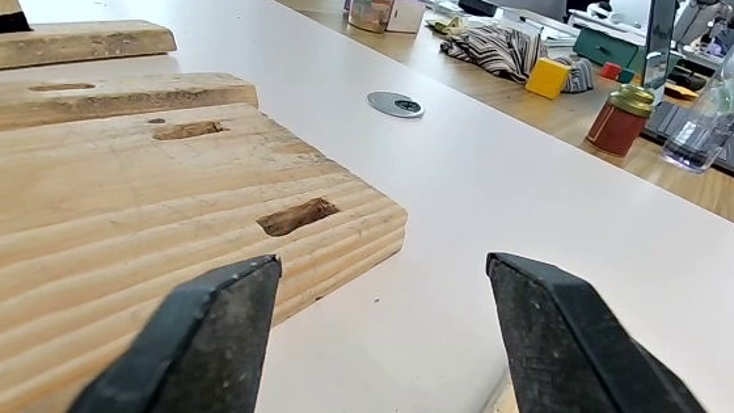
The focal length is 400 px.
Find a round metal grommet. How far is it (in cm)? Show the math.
Position in the image: (397, 105)
Opposite edges: (367, 99), (423, 110)
Size in the image = sqrt((423 - 367)^2 + (110 - 99)^2) = 57 px
Actual size ≈ 5.9 cm
Distance = focal length * actual size / size in the image = 400 * 5.9 / 57 = 41.4 cm
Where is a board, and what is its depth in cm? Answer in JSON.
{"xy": [83, 219], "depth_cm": 14.7}
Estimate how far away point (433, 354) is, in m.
0.171
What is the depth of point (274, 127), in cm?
24.2
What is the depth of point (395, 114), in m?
0.385
